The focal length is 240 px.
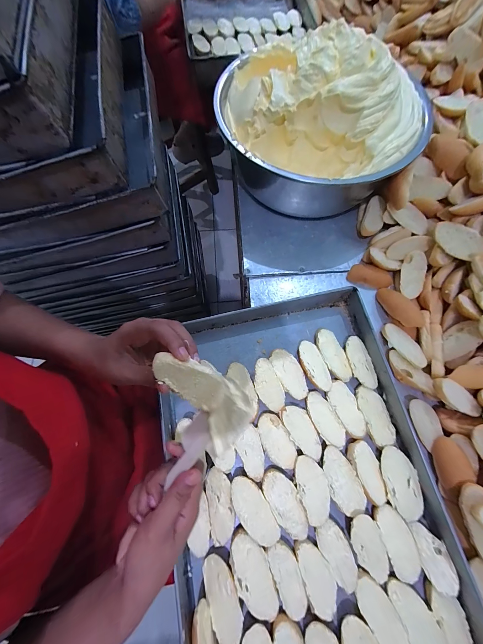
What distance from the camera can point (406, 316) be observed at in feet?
1.404

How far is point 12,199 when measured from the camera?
31.8 cm

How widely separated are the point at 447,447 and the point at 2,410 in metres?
0.568

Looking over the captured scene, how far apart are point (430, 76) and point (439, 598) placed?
94.4 cm

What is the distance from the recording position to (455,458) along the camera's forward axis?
0.369 metres

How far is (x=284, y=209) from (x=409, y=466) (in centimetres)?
49.7

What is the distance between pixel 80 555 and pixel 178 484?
0.756ft

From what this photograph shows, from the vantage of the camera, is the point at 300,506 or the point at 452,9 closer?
the point at 300,506

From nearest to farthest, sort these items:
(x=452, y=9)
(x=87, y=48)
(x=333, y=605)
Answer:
1. (x=333, y=605)
2. (x=87, y=48)
3. (x=452, y=9)

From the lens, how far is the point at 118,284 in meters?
0.544

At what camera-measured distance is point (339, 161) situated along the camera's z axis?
0.431 meters

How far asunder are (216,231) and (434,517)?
1.240 metres

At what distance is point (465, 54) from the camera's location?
0.518 meters

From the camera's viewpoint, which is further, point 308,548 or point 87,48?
point 87,48

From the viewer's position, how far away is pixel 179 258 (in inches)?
19.98

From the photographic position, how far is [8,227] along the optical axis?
1.144 ft

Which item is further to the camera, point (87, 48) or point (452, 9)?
point (452, 9)

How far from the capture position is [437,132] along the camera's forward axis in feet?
1.454

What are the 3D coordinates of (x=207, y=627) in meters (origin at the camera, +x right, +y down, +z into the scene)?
(-0.043, 0.385, 0.306)

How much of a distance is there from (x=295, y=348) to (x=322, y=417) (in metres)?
0.122

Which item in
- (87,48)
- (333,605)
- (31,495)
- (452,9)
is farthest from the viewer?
(452,9)

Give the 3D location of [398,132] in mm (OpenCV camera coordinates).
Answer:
(257, -310, 399)

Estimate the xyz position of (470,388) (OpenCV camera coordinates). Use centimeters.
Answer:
(36.7, 10.6, 39.0)
